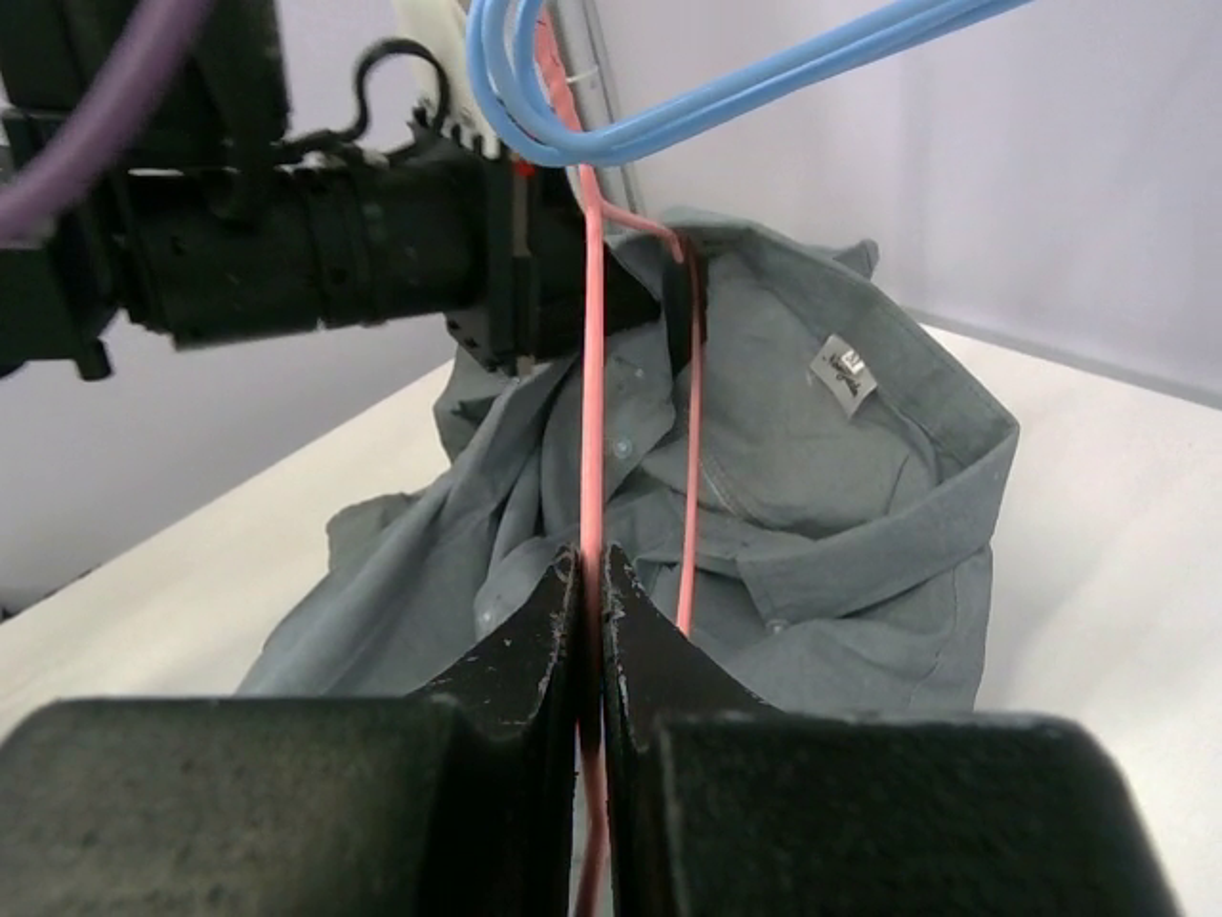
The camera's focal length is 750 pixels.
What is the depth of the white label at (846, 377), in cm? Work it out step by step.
True size ≈ 2.9 cm
Opposite edges: (820, 350), (865, 397)
Size in pixels = sqrt((865 - 820)^2 + (397 - 350)^2) = 65 px
Distance from the camera = focal length * true size / size in pixels = 750 * 2.9 / 65 = 33.5 cm
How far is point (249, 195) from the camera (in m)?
0.220
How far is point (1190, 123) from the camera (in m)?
0.394
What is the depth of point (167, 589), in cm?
56.5
